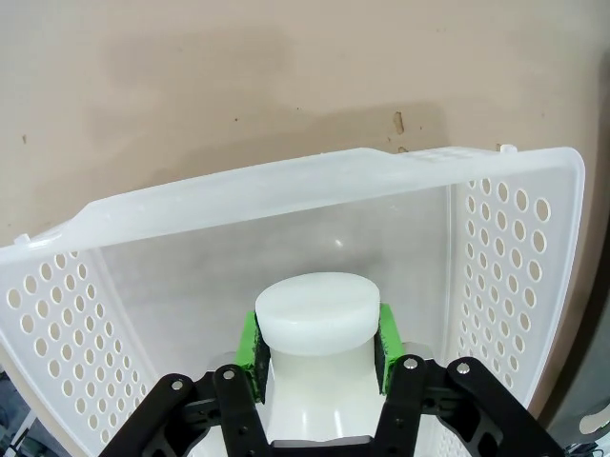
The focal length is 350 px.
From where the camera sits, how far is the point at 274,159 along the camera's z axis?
14.9 centimetres

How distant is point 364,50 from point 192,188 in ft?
0.34

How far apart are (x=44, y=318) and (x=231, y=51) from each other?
5.47 inches

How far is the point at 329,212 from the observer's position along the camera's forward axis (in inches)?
6.25

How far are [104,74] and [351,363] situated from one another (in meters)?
0.16

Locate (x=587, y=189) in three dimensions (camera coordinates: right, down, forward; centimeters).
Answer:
(17.7, -2.6, 16.3)

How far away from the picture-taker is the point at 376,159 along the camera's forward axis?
0.08 meters

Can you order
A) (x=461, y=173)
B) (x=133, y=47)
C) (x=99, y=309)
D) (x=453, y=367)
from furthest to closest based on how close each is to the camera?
(x=99, y=309) > (x=133, y=47) > (x=453, y=367) > (x=461, y=173)

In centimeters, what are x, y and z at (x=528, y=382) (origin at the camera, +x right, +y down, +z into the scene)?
(9.5, 6.4, 11.6)

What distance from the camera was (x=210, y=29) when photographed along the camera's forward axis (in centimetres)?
12.6

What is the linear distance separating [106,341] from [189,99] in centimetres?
12.9

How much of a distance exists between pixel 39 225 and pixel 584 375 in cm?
44.5

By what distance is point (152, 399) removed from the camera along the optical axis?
9.2 cm

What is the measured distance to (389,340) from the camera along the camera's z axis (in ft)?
0.39

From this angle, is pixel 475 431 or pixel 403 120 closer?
pixel 475 431

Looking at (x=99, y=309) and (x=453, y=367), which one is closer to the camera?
(x=453, y=367)

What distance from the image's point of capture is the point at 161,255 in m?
0.16

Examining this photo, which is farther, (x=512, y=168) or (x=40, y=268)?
(x=40, y=268)

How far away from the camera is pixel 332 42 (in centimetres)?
13.2

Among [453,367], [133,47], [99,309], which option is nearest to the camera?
[453,367]

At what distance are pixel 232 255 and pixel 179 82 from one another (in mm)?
84

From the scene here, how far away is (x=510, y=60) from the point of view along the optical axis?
136 millimetres

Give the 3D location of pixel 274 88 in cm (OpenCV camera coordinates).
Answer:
(-1.3, -6.1, 13.8)
